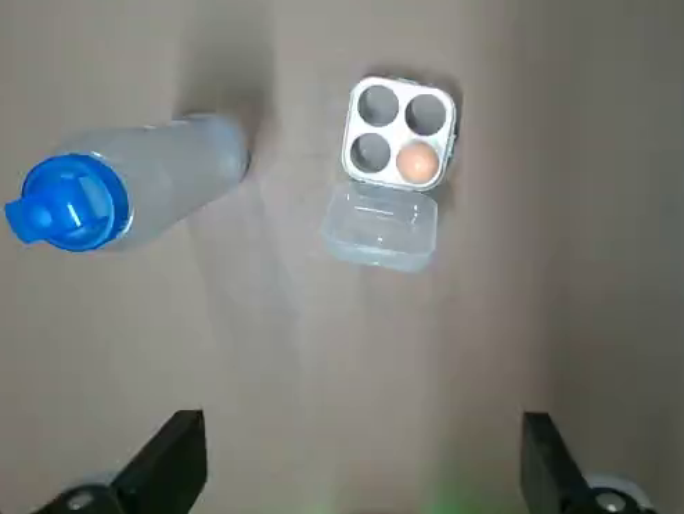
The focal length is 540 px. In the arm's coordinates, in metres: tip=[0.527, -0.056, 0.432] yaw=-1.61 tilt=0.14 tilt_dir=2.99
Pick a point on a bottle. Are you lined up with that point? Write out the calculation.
Bottle: at (111, 189)
Where the gripper would land: (400, 189)
Offset right in the image ≈ -0.182 m
Offset up in the image ≈ 0.035 m
Image right, in the arm's axes = (cos(yaw), sin(yaw)) = (cos(-1.61), sin(-1.61)) = (-0.039, -0.999)
Image up, in the arm's axes = (-sin(yaw), cos(yaw)) = (0.999, -0.039)
Move = offset right * image right + offset up * image up = -0.182 * (-0.039, -0.999) + 0.035 * (0.999, -0.039) = (0.042, 0.180) m
Goal = tip + move = (0.527, -0.056) + (0.042, 0.180) = (0.569, 0.124) m
Distance to move = sqrt(0.042^2 + 0.180^2) = 0.185 m
Lined up (within 0.02 m)? 0.185 >= 0.02, so no
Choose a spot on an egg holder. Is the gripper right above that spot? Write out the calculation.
Egg holder: at (395, 114)
Where the gripper would land: (400, 189)
Offset right in the image ≈ -0.005 m
Offset up in the image ≈ 0.075 m
Image right, in the arm's axes = (cos(yaw), sin(yaw)) = (cos(-1.61), sin(-1.61)) = (-0.039, -0.999)
Image up, in the arm's axes = (-sin(yaw), cos(yaw)) = (0.999, -0.039)
Move = offset right * image right + offset up * image up = -0.005 * (-0.039, -0.999) + 0.075 * (0.999, -0.039) = (0.075, 0.002) m
Goal = tip + move = (0.527, -0.056) + (0.075, 0.002) = (0.602, -0.054) m
Distance to move = sqrt(0.075^2 + 0.002^2) = 0.075 m
Lined up (within 0.02 m)? 0.075 >= 0.02, so no
